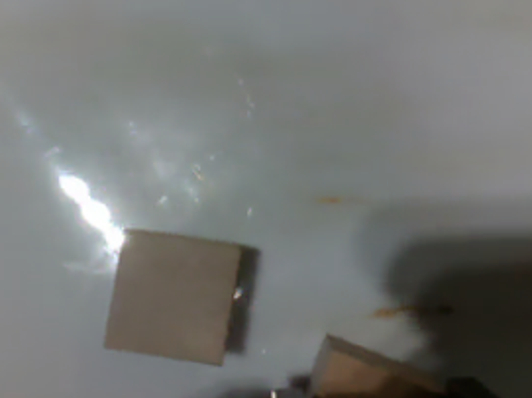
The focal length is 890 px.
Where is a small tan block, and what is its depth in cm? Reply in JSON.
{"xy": [173, 271], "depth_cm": 21.1}
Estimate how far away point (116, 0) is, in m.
0.24
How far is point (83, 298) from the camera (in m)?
0.24
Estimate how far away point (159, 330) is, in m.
0.21
